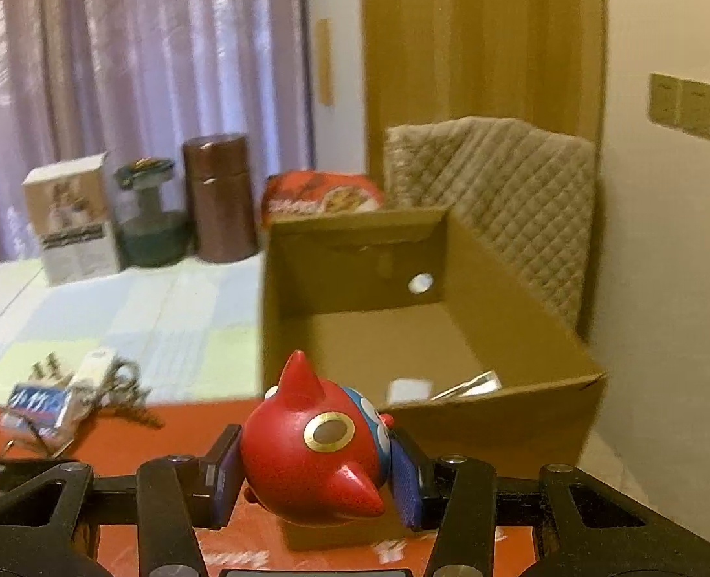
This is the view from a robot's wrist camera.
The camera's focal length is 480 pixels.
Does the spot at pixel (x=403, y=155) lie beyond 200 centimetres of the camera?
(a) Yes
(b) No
b
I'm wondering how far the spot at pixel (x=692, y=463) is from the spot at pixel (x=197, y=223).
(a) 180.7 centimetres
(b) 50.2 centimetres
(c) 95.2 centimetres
c
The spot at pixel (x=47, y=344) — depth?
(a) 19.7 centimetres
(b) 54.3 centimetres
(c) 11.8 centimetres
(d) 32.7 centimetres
b
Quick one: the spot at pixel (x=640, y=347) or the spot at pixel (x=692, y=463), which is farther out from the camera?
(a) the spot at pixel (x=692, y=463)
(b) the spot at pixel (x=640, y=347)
b
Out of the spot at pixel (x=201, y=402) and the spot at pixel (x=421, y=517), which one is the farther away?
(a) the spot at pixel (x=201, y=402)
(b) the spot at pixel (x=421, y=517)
a
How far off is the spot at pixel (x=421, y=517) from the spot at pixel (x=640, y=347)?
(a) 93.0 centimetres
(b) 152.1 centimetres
a
